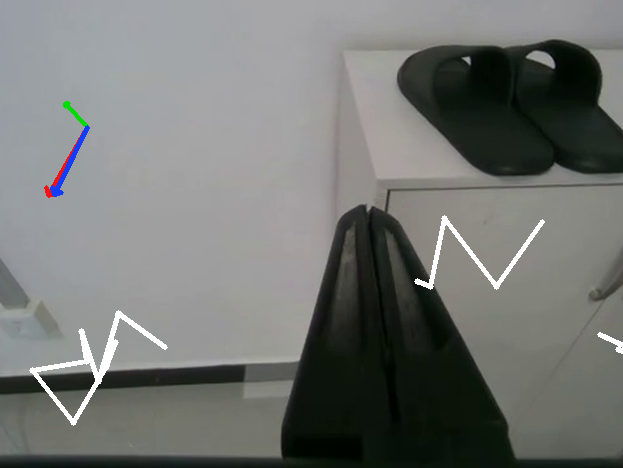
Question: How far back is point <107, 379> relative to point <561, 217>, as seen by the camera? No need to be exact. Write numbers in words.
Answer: six hundred forty-six millimetres

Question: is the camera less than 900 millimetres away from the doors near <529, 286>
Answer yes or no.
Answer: yes

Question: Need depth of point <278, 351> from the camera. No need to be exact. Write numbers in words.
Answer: one thousand one millimetres

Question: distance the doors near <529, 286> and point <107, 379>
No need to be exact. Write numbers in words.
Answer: nine hundred sixty-three millimetres

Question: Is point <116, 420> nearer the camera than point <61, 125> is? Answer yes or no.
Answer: no

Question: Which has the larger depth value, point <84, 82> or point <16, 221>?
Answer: point <16, 221>

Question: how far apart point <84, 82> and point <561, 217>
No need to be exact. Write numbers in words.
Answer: six hundred millimetres

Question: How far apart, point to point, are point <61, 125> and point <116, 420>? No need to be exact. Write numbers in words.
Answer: seven hundred eight millimetres

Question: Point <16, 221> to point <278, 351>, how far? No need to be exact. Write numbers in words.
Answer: five hundred eighty-two millimetres

